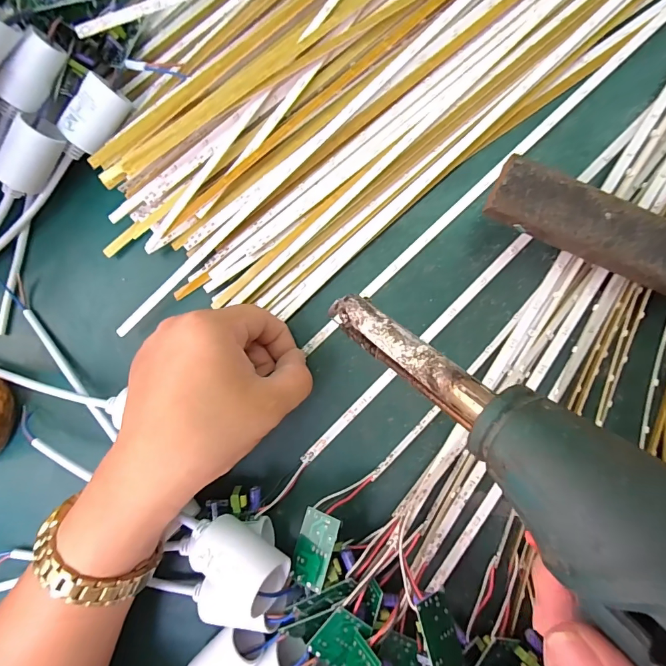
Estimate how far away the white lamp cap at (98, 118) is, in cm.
26.1
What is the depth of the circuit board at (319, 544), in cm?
20.6
